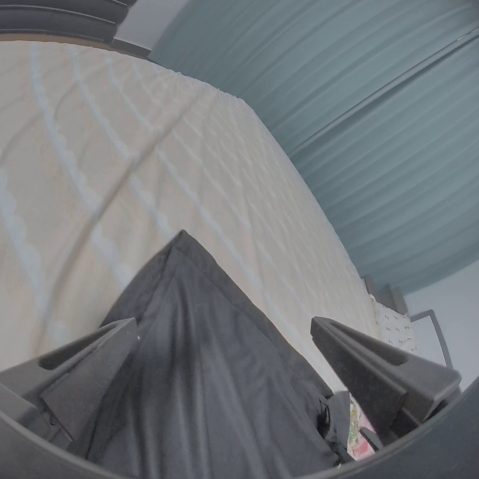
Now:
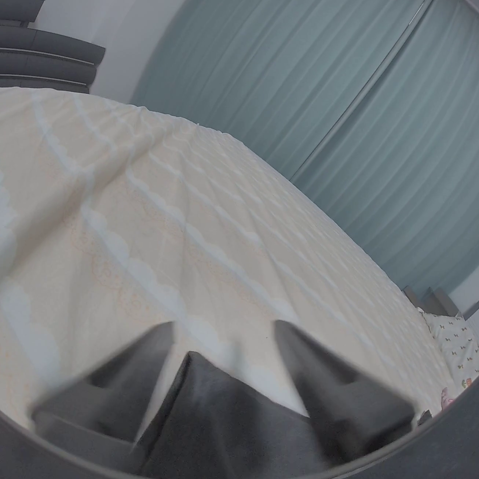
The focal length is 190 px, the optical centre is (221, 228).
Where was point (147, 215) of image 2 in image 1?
[185, 158]
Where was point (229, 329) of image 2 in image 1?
[217, 217]
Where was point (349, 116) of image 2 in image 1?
[359, 110]
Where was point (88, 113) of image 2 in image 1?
[143, 77]
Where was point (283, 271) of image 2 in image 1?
[253, 207]
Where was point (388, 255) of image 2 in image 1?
[360, 241]
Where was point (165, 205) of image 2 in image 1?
[194, 154]
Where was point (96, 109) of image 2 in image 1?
[148, 74]
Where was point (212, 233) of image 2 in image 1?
[216, 175]
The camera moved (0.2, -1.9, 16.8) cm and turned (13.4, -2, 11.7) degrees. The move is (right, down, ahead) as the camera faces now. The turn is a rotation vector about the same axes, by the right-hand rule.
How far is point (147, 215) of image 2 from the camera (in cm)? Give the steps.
Same point in image 1: (185, 158)
Lens distortion: small
With the camera's turn undone = (185, 158) rotated by (-13.4, 2, -11.7) degrees = (185, 213)
Shift in x = 185 - 147 = 38 px
Pixels from centre = 185 - 221 = -36 px
Depth = (focal length · move right - pixels from centre · move ahead) / shift = (190 · 0.2 - (-36) · 16.8) / 38 = (38 - (-604.8)) / 38 = 642.8 / 38 = 16.9 cm
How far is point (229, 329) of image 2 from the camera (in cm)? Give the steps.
Same point in image 1: (217, 217)
Lens distortion: too large to triangulate
Depth ≈ 12.8 cm
